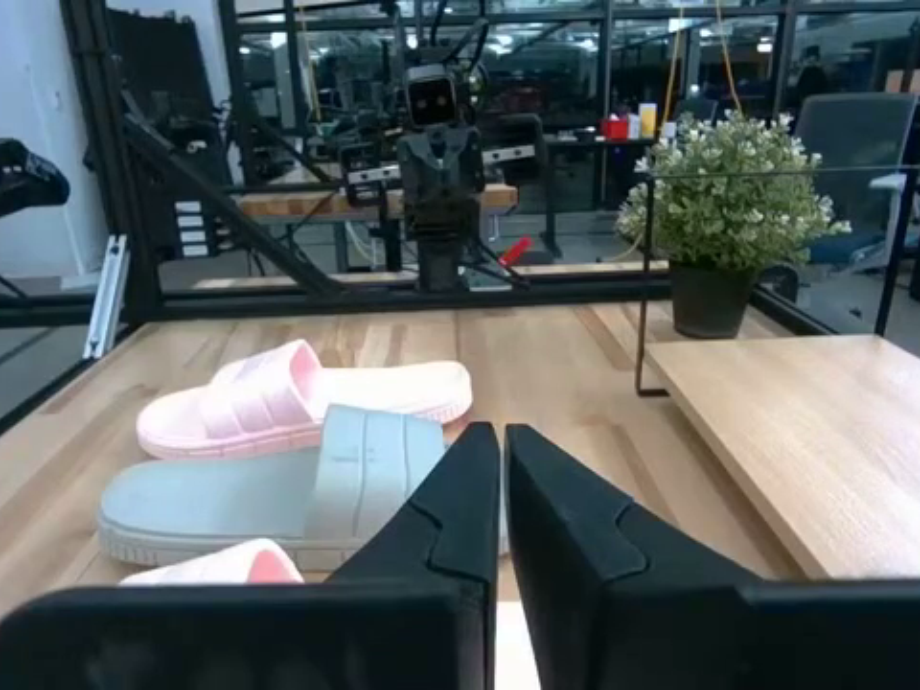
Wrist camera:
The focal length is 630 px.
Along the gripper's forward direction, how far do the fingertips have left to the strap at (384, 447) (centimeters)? 21.9 cm
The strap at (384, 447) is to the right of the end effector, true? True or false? False
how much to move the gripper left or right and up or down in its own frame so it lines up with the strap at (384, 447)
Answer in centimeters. 5.2 cm left / 12.7 cm down
